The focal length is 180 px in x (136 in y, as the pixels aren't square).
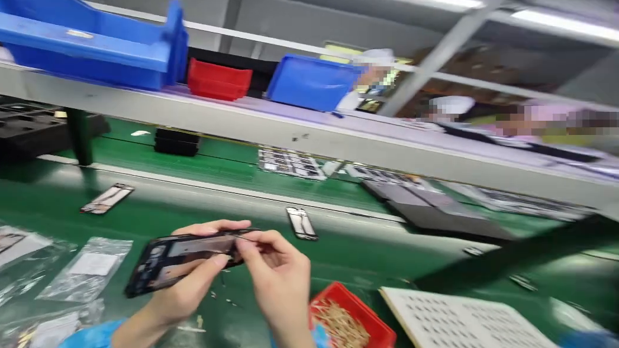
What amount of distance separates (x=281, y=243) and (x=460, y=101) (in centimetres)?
185.6

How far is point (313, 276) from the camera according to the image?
0.55m

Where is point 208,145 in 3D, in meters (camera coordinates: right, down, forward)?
(-0.526, -0.211, 0.907)

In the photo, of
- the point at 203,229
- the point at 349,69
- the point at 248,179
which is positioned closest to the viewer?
the point at 203,229

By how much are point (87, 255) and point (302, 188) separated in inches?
33.93

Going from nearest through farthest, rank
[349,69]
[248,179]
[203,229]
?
[203,229] < [349,69] < [248,179]

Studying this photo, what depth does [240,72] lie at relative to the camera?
0.29m

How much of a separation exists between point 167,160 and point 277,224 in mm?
615

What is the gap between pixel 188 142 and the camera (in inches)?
29.19

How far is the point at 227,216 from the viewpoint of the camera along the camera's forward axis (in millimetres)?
605

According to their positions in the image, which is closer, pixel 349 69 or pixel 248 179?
pixel 349 69

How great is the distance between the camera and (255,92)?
0.52 metres

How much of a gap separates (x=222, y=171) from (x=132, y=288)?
76.2 cm

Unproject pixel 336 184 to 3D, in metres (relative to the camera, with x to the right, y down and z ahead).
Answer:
(0.129, 0.072, 1.153)

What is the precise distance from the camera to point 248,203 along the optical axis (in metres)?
0.70

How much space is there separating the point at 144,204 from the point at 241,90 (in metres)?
0.56

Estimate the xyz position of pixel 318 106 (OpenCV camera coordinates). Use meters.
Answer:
(0.026, -0.247, 0.552)

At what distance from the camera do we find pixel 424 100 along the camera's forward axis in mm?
3410

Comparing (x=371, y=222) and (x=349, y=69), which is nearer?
(x=349, y=69)

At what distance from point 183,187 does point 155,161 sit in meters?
0.25

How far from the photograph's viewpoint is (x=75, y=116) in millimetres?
335

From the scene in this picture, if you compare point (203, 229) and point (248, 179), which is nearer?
point (203, 229)

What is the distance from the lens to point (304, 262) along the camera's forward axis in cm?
26.0
